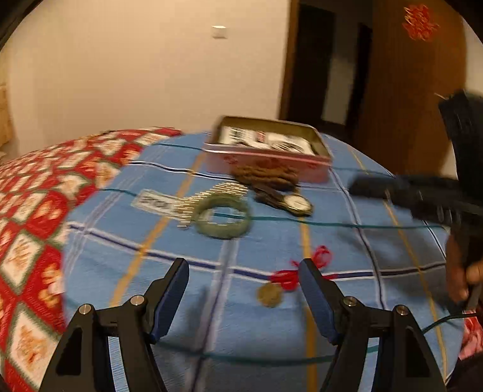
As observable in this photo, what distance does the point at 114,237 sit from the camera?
170mm

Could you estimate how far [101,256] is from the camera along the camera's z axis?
5.95 inches

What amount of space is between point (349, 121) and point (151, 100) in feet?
10.231

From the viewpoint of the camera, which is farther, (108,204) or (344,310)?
(108,204)

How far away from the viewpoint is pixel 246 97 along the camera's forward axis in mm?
1280

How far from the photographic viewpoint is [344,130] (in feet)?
9.925

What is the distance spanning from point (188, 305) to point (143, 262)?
6.2 cm

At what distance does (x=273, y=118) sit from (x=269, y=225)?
1.337 metres

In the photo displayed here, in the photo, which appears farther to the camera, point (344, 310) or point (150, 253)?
point (150, 253)

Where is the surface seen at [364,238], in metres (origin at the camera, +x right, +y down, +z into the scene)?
(0.154, 0.051, 0.204)

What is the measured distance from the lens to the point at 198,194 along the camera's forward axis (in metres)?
0.258

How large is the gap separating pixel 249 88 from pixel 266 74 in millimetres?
162

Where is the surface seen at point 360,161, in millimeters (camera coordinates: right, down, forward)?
(262, -81, 371)

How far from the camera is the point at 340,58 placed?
2.238 metres

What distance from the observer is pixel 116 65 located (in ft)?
3.307

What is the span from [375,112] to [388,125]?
0.209 m

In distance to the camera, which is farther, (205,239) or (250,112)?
(250,112)

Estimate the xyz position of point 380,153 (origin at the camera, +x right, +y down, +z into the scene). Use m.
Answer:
(1.090, -0.357, 1.226)

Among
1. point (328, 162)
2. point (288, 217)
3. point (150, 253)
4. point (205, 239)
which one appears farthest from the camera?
point (328, 162)

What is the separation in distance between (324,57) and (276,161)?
3143 mm

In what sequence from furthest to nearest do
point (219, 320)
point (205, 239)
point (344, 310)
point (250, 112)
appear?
point (250, 112), point (205, 239), point (219, 320), point (344, 310)

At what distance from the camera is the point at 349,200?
0.264 meters

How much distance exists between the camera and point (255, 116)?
54.08 inches
